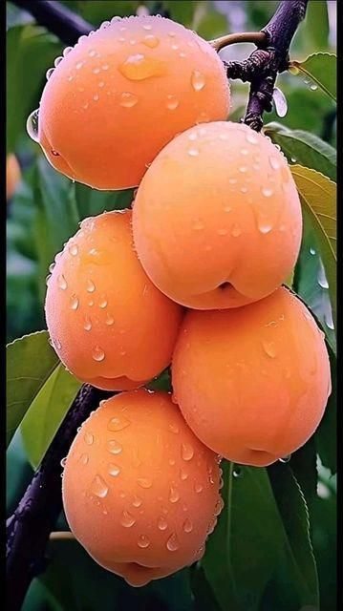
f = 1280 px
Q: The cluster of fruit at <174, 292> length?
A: around 134 mm
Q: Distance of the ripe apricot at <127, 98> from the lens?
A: around 307 mm
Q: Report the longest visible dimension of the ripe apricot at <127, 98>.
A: around 48 mm
